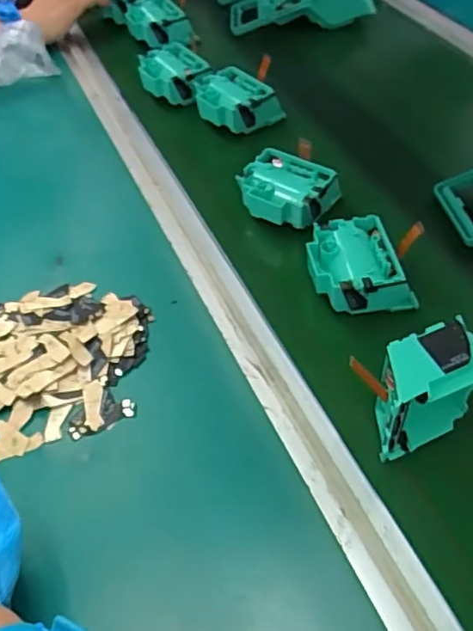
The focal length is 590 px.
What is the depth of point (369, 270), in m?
0.455
